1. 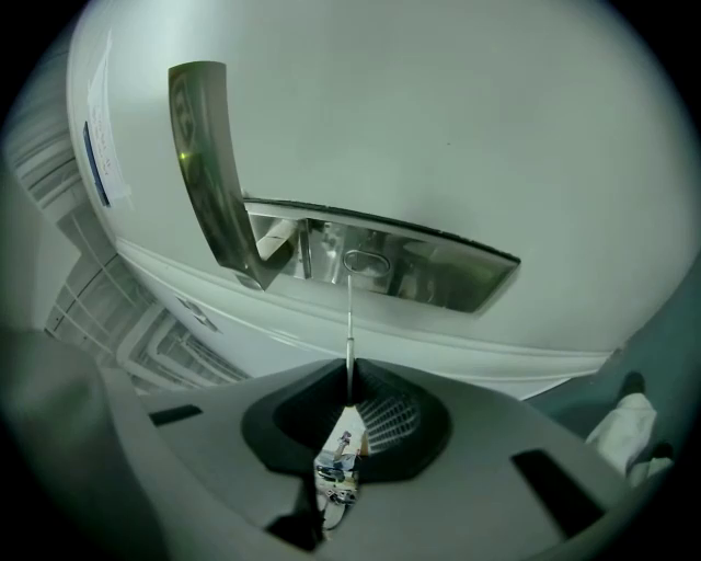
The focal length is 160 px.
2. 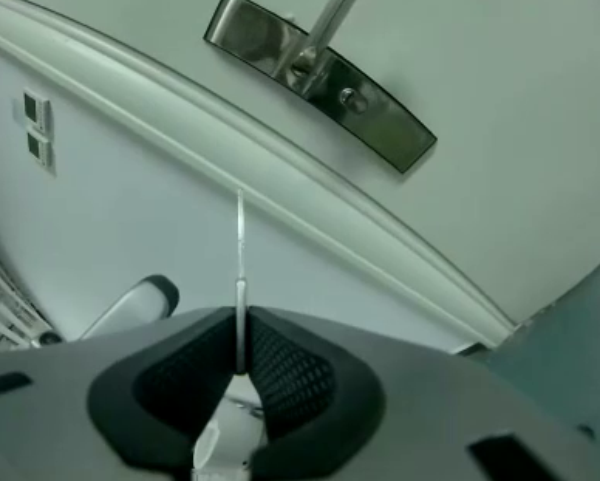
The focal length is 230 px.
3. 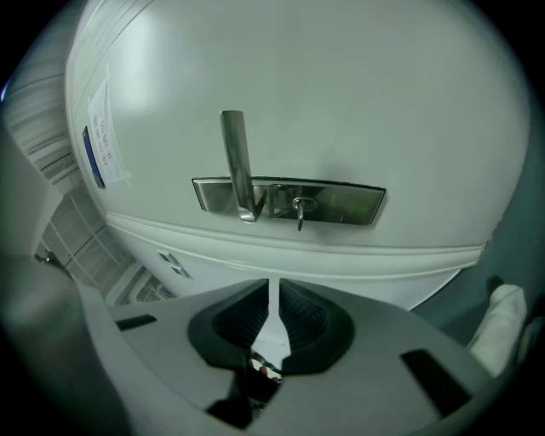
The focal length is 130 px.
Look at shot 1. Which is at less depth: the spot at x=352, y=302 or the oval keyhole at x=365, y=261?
The oval keyhole at x=365, y=261 is nearer.
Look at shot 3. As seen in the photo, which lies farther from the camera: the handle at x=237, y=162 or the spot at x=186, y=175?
The spot at x=186, y=175 is the farther one.
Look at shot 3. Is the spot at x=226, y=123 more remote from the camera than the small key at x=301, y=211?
no
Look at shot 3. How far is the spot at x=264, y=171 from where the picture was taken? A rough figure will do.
Approximately 178 mm.
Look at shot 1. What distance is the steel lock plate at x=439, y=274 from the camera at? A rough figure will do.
124 mm from the camera.
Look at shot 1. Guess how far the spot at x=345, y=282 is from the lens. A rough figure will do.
I'd say 149 mm.
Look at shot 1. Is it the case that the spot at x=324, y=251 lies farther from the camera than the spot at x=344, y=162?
yes
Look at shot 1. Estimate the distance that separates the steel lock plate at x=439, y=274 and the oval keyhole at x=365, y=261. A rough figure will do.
Around 60 mm.
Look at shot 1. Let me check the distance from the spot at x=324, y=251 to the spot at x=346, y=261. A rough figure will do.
Somewhere around 19 mm.
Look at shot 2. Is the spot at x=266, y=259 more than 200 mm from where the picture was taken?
yes
